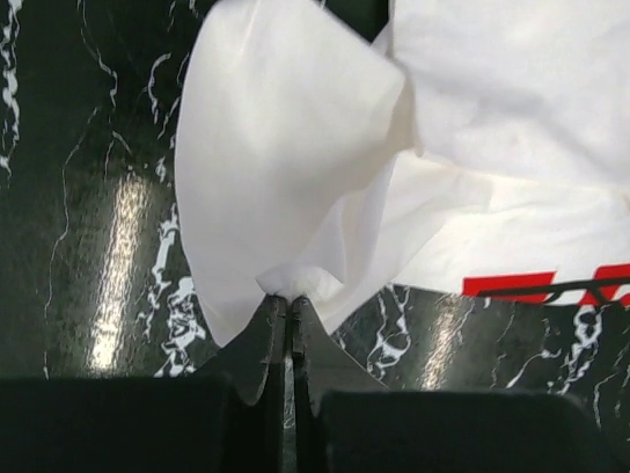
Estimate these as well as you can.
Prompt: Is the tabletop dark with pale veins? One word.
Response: Yes

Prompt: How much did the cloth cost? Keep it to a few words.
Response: Can't tell from the photo.

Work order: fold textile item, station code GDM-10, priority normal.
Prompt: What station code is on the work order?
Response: The station code is GDM-10.

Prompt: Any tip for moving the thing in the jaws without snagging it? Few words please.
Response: Lift slowly, don't yank.

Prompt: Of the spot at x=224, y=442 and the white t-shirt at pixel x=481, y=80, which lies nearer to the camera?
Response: the spot at x=224, y=442

